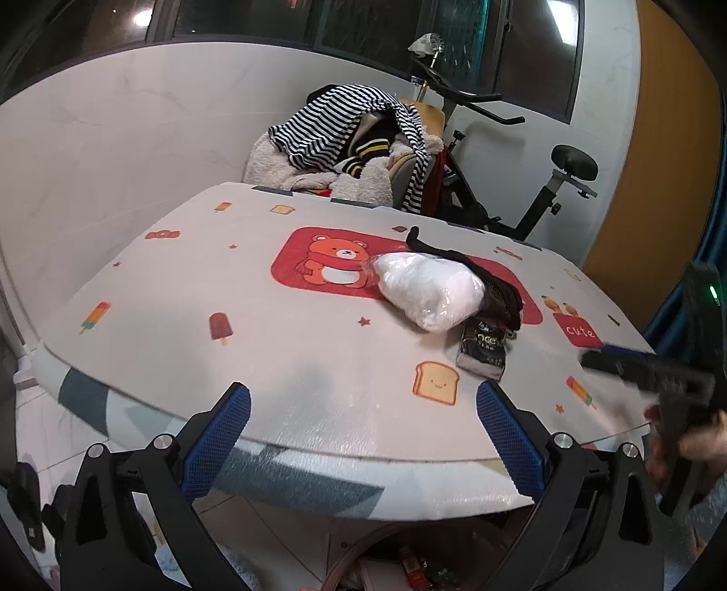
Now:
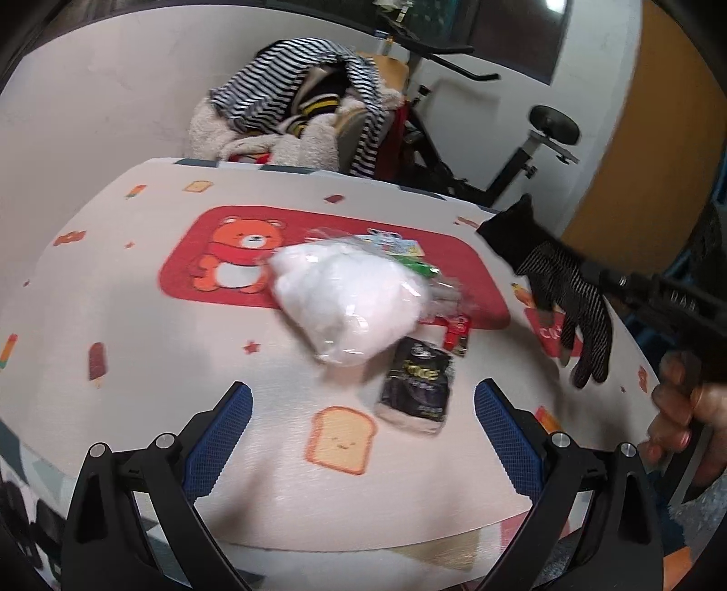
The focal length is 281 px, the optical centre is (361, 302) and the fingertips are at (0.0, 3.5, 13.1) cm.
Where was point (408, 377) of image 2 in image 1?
[478, 340]
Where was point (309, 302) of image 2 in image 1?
[412, 285]
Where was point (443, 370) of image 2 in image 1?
[500, 339]
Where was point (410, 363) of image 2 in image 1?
[477, 332]
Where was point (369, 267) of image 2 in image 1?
[450, 266]
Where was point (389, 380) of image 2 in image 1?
[464, 342]
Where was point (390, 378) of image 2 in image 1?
[465, 340]
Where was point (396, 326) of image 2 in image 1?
[470, 304]
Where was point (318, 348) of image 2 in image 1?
[418, 319]
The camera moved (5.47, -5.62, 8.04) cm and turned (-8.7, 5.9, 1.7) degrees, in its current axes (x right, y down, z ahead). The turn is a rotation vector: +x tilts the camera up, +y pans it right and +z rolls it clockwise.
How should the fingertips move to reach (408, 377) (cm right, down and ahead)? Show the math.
Same point in image 1: (478, 340)
Lens distortion: small
Without the rotation = (478, 340) rotated by (8.7, -5.9, -1.7) degrees = (445, 294)
Shift in y = 294 - 377 = -83 px
Pixels from centre = 294 - 302 = -8 px
Depth = (focal length × move down - pixels from centre × move ahead) / shift = (281 × (-5.62) - (-8) × 8.04) / (-83) = (-1579.22 - (-64.32)) / (-83) = -1514.9 / (-83) = 18.3 cm
Right of the camera ≈ 3.2 cm
Down from the camera ≈ 5.0 cm
From the fingertips = (right, down, depth) - fingertips = (3.2, 5.0, 18.3) - (0.0, 3.5, 13.1) = (3.2, 1.5, 5.2) cm
If I closed now, would that point be between the fingertips? no
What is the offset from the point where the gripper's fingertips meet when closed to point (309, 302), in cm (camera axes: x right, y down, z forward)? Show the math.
Same point in image 1: (412, 285)
Lens distortion: small
Without the rotation = (412, 285) rotated by (8.7, -5.9, -1.7) degrees = (382, 241)
Shift in x = 382 - 309 = 73 px
Pixels from centre = 382 - 361 = 21 px
Depth = (focal length × move right - pixels from centre × move ahead) / shift = (281 × 5.47 - 21 × 8.04) / 73 = (1537.07 - 168.84) / 73 = 1368.23 / 73 = 18.7 cm
Right of the camera = (x - centre x) × depth / focal length = (309 - 361) × 18.7 / 281 = -3.5 cm
Down from the camera = (y - centre y) × depth / focal length = (302 - 302) × 18.7 / 281 = 0.0 cm
From the fingertips = (right, down, depth) - fingertips = (-3.5, 0.0, 18.7) - (0.0, 3.5, 13.1) = (-3.5, -3.5, 5.6) cm
If I closed now, would that point be between the fingertips? no
